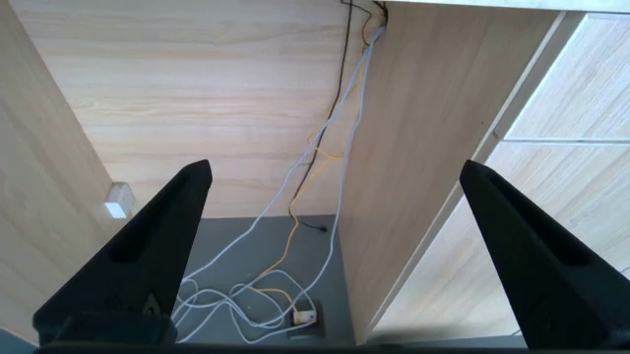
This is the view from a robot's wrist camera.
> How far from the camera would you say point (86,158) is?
84.6 centimetres
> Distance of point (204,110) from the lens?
83.3 centimetres
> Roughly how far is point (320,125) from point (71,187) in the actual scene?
62.7 centimetres
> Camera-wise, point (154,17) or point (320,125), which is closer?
point (154,17)
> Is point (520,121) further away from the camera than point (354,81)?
no
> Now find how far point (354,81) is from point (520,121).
50.9 centimetres
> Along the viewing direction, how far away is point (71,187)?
79.2 centimetres
